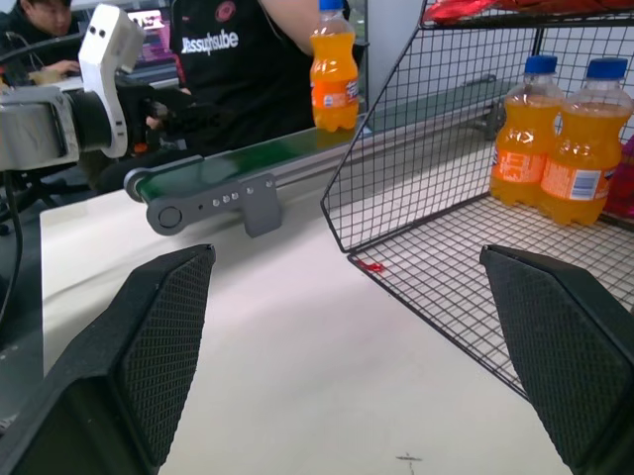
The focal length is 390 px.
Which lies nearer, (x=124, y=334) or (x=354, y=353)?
(x=124, y=334)

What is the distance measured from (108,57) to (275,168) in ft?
0.613

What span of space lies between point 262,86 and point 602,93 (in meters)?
0.705

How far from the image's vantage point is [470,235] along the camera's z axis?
40.8 cm

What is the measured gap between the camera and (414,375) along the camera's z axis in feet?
0.872

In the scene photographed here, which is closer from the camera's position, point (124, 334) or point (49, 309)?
point (124, 334)

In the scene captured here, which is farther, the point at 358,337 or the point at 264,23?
the point at 264,23

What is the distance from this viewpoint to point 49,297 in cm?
38.8

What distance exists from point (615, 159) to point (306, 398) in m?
0.362

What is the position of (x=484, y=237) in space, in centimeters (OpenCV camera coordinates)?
(17.6, 0.1, 40.1)

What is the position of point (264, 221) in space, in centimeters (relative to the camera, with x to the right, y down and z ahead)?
(-5.4, -1.7, 44.0)

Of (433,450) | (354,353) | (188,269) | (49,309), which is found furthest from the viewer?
(49,309)

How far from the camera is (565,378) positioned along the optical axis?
6.9 centimetres

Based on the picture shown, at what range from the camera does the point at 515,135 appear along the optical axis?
1.371 ft

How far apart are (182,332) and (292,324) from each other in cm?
24.5

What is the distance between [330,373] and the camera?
10.74 inches

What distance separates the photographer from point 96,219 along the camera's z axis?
20.99 inches

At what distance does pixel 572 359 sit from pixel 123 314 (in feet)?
0.254

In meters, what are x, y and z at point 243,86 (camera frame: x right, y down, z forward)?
(-0.160, -0.342, 0.891)

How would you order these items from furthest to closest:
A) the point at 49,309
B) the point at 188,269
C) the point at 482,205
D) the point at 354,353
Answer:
1. the point at 482,205
2. the point at 49,309
3. the point at 354,353
4. the point at 188,269

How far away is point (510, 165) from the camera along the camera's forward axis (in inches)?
16.83

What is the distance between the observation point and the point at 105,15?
1.005 ft

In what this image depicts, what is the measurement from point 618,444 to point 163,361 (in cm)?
7.7
